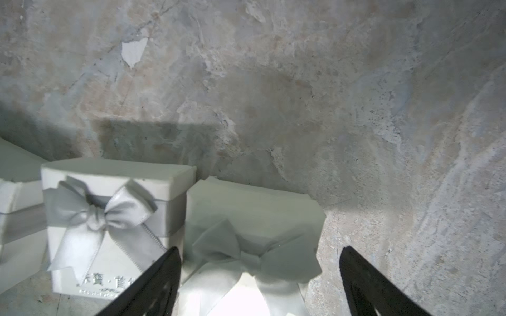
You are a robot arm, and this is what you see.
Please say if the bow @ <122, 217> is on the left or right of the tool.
left
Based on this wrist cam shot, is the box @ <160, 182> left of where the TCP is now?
yes
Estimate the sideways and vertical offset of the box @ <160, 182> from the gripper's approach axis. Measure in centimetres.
left 5.3 cm, up 3.3 cm
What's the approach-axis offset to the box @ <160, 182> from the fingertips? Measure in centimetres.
approx. 1.7 cm
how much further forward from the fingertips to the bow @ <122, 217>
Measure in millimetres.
approx. 10 mm
